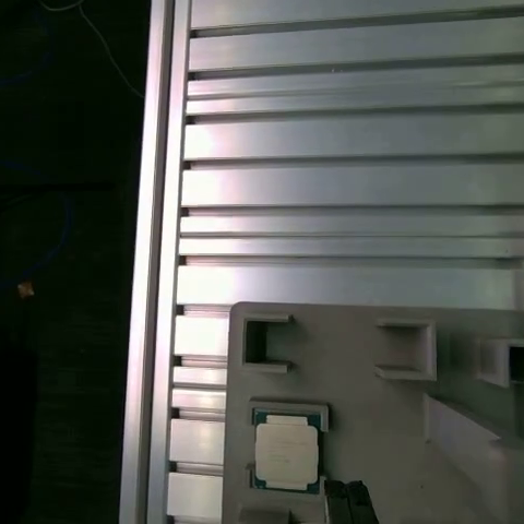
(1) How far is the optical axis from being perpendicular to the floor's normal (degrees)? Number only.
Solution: 79
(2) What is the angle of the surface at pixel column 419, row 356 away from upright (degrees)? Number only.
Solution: 5
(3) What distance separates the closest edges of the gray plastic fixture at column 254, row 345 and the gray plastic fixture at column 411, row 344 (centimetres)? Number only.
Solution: 5.7
